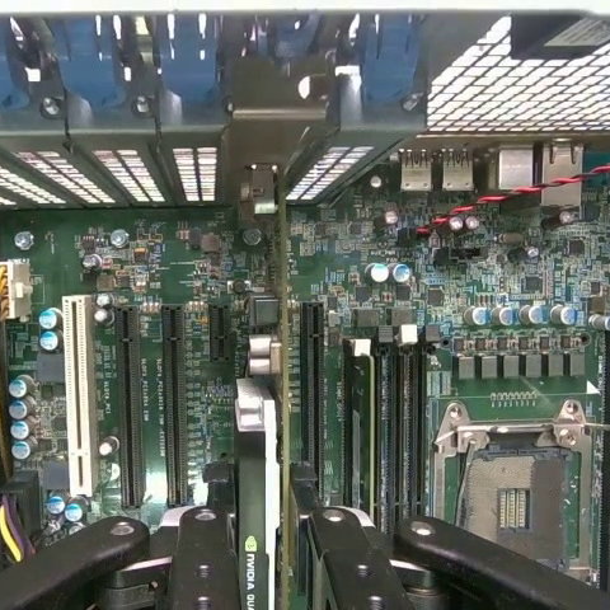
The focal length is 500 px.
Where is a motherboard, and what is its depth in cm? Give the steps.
Pixel: (446, 369)
Endpoints: (6, 337), (604, 380)
Apparent size = sqrt((604 - 6)**2 + (380 - 337)**2) = 600 px
Physical size ~ 27.6 cm
Distance = focal length * physical size / apparent size = 500 * 27.6 / 600 = 23.0 cm
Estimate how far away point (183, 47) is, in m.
0.099
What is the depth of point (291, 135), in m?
0.121
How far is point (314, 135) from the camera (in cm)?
12.3
